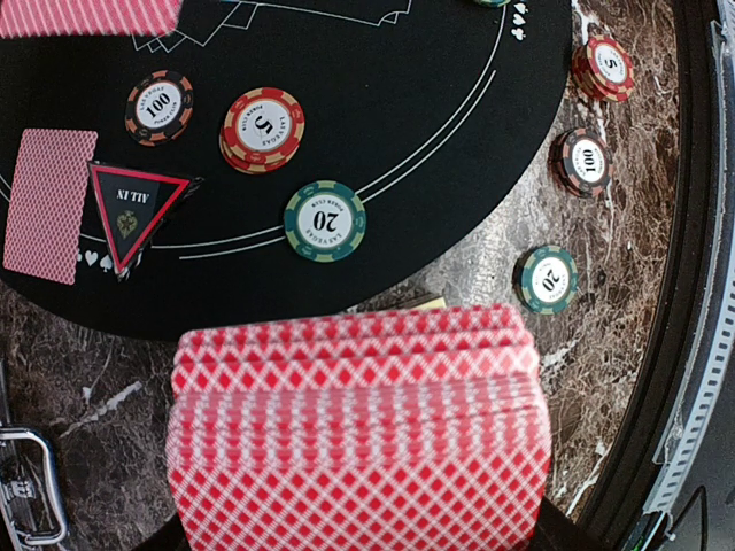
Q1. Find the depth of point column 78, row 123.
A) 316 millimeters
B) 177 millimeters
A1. B) 177 millimeters

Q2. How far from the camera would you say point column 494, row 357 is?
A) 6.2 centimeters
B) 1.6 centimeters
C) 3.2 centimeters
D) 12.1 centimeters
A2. A) 6.2 centimeters

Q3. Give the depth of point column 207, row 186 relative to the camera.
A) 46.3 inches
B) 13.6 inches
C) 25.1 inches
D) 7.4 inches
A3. D) 7.4 inches

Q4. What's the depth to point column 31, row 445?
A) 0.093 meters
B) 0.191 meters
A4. B) 0.191 meters

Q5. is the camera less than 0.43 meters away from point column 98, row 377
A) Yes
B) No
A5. A) Yes

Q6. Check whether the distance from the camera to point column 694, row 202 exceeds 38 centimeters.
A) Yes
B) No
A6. B) No

